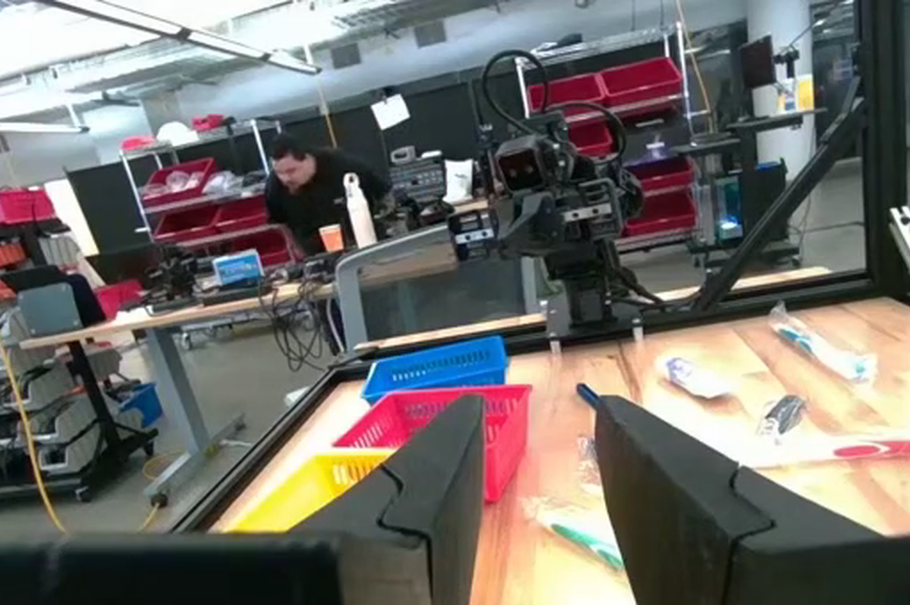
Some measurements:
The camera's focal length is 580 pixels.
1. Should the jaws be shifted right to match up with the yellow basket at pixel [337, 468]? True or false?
False
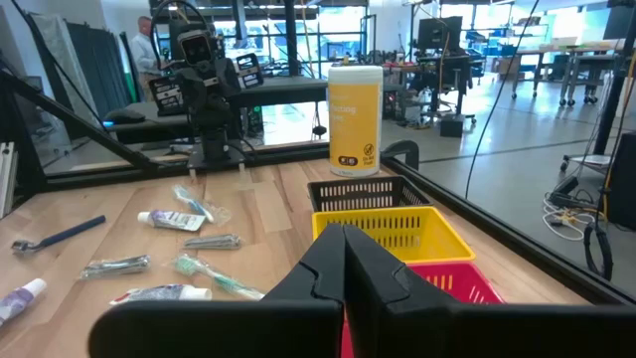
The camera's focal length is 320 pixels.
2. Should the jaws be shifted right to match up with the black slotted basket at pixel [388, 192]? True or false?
True
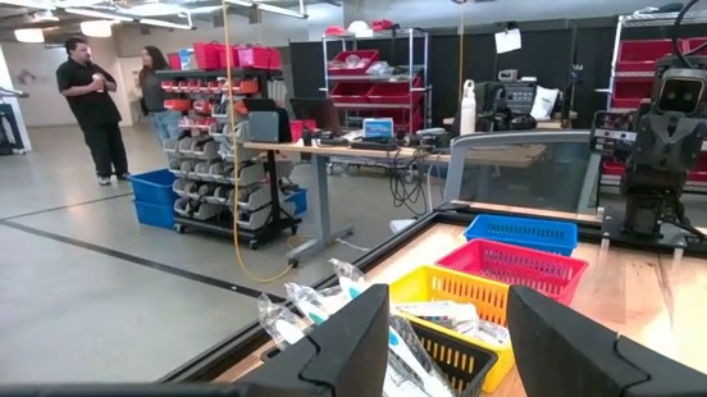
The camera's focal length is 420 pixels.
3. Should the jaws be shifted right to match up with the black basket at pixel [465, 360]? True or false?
True
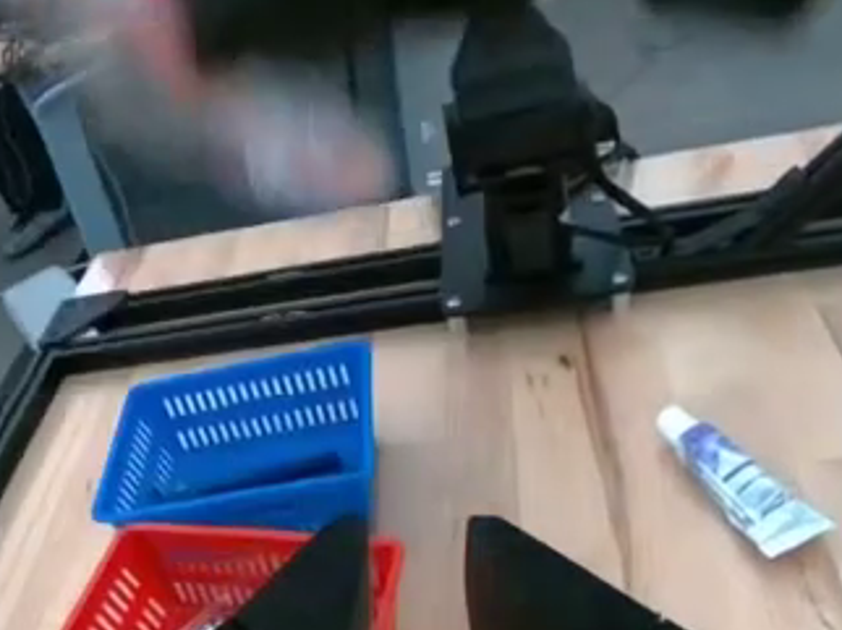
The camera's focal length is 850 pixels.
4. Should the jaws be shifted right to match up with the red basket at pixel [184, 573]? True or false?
False
